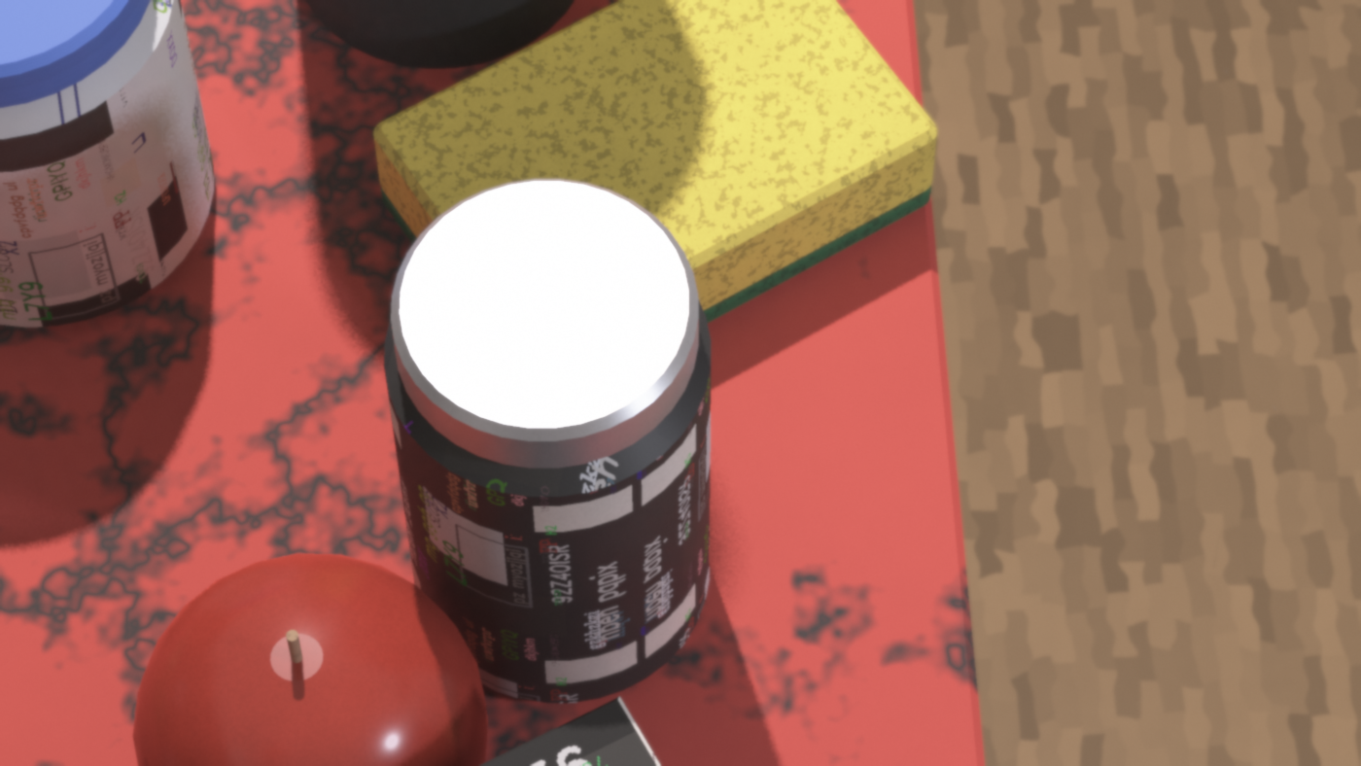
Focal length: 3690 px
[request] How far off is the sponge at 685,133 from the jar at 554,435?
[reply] 163 millimeters
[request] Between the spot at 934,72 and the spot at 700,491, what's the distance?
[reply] 1152 millimeters
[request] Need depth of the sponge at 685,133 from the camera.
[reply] 873 millimeters
